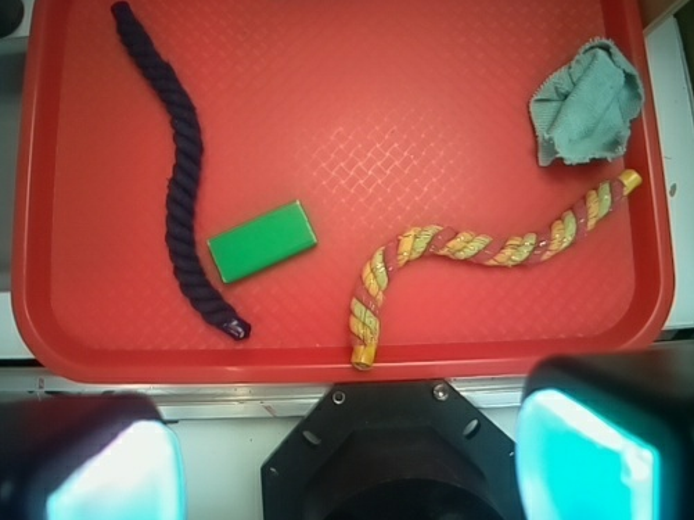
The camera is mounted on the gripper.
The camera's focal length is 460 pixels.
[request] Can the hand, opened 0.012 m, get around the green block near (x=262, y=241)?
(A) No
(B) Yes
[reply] A
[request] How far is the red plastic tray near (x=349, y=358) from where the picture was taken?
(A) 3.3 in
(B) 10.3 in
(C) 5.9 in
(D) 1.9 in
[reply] B
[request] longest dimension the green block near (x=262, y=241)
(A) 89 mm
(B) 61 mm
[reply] B
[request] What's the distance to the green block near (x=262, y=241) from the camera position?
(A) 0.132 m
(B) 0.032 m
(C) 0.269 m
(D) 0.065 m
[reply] C
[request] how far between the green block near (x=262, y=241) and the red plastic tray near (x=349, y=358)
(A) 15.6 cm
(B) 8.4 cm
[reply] B
